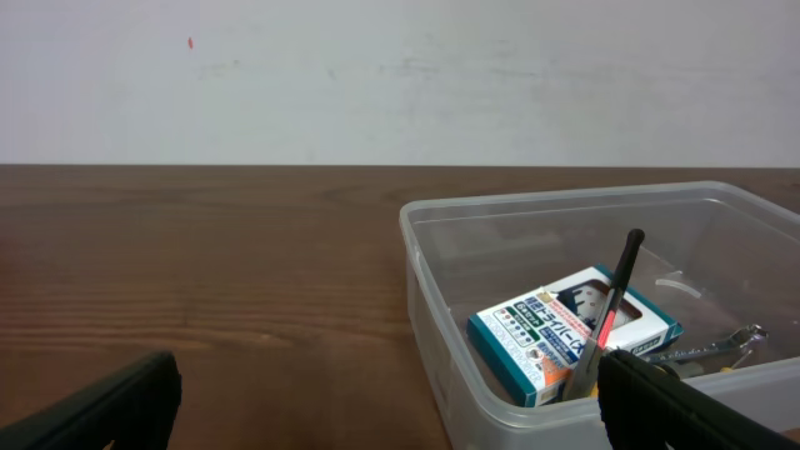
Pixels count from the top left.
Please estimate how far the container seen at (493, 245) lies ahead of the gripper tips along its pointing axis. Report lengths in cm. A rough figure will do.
24 centimetres.
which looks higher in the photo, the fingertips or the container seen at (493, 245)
The container seen at (493, 245).
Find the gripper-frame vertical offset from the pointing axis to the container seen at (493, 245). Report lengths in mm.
97 millimetres down.
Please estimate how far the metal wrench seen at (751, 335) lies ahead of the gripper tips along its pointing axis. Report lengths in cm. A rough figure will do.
19 centimetres.
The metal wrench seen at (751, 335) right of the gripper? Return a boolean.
True
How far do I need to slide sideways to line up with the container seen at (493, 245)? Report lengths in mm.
78 millimetres right.
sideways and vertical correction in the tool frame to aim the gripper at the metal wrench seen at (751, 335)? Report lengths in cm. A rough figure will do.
29 centimetres right, then 15 centimetres down.
